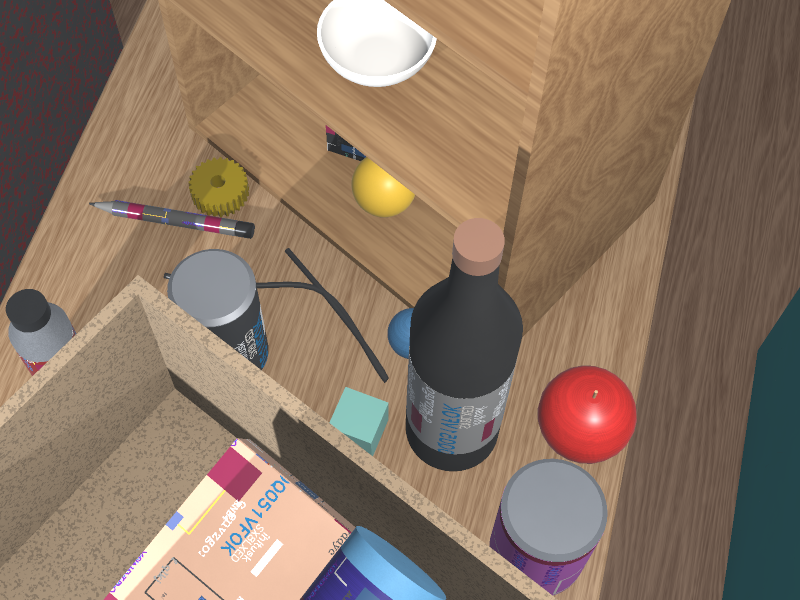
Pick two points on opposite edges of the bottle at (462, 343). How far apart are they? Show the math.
Actual size ~ 7.2 cm
Edge pixels: (410, 341), (519, 347)
Size in the image = sqrt((519 - 410)**2 + (347 - 341)**2) = 109 px
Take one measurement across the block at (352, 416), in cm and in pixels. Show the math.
Actual size ~ 4.2 cm
Edge pixels: (335, 409), (383, 430)
Size in the image = sqrt((383 - 335)**2 + (430 - 409)**2) = 52 px
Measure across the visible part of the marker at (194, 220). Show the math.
Actual size ~ 14.9 cm
Edge pixels: (89, 203), (253, 231)
Size in the image = sqrt((253 - 89)**2 + (231 - 203)**2) = 166 px
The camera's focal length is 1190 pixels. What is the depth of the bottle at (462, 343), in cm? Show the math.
Distance = focal length * actual size / size in the image = 1190 * 7.2 / 109 = 78.6 cm
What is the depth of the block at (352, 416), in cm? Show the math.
Distance = focal length * actual size / size in the image = 1190 * 4.2 / 52 = 96.1 cm
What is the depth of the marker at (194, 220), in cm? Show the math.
Distance = focal length * actual size / size in the image = 1190 * 14.9 / 166 = 106.8 cm
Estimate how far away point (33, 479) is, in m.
0.864
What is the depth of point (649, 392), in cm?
192.0
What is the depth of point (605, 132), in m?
0.802
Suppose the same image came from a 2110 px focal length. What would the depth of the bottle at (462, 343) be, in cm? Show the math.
Distance = focal length * actual size / size in the image = 2110 * 7.2 / 109 = 139.4 cm
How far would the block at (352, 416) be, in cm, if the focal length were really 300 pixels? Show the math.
Distance = focal length * actual size / size in the image = 300 * 4.2 / 52 = 24.2 cm
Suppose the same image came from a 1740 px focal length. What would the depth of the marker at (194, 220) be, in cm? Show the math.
Distance = focal length * actual size / size in the image = 1740 * 14.9 / 166 = 156.2 cm
